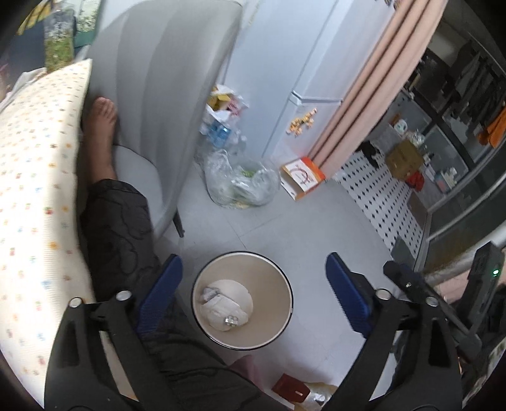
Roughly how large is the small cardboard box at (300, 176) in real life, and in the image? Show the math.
Physical size ~ 21.9 cm
Opposite edges: (288, 163), (312, 190)
Size in the image = sqrt((312 - 288)**2 + (190 - 163)**2) = 36 px
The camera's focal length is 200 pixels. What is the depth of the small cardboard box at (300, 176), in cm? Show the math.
Distance from the camera = focal length * physical size / size in the image = 200 * 21.9 / 36 = 121.7 cm
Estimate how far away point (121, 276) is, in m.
0.240
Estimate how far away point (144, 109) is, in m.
0.408
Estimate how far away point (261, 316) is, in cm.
52.8
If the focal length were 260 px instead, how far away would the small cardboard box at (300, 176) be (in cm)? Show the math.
Distance from the camera = focal length * physical size / size in the image = 260 * 21.9 / 36 = 158.2 cm
